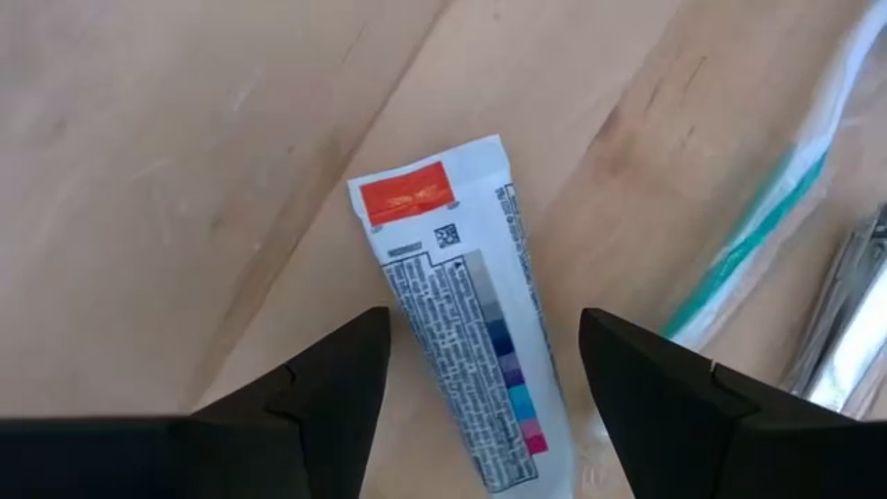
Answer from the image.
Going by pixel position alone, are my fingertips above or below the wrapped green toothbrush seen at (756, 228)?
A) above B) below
B

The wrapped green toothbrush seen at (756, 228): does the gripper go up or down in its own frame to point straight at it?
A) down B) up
B

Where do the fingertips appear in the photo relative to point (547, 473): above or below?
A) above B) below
A

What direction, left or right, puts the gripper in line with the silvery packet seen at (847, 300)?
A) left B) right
B

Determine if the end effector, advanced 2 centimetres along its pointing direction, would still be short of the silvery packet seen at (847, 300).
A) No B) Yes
A

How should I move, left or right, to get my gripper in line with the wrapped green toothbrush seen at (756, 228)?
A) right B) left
A

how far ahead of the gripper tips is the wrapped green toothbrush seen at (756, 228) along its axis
0.6 centimetres.

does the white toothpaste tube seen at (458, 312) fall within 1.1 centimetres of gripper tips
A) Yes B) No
B

